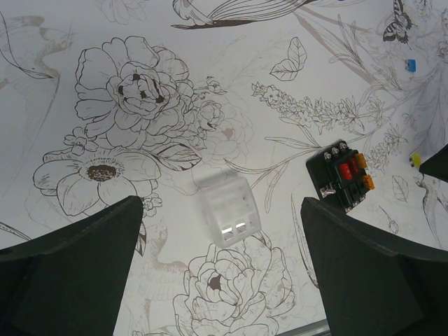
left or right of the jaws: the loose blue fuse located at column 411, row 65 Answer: right
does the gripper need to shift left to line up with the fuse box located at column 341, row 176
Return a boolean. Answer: False
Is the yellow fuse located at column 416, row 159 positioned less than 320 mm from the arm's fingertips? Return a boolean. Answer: False
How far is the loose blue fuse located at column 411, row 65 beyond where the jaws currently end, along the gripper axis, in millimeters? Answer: 311
